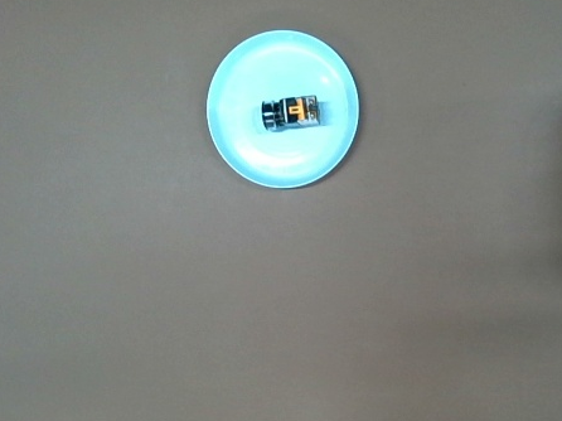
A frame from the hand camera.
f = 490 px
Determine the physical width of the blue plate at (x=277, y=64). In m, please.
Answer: About 0.184 m across.
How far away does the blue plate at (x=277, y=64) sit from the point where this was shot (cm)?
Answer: Close to 59.3 cm.
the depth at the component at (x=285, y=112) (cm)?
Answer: Close to 57.1 cm.
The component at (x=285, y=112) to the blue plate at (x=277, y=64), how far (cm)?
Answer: Roughly 7.0 cm in a straight line.
